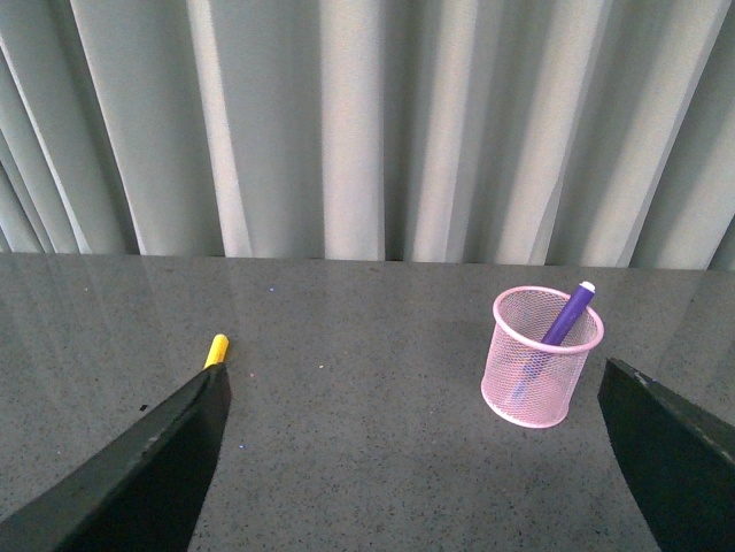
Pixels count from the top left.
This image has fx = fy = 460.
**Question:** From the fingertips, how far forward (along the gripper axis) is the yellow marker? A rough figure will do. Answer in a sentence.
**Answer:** The gripper's remaining advance to be level with the yellow marker is 12 in.

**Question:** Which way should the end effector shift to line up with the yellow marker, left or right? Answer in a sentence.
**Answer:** Relative to the end effector, the yellow marker falls on the left.

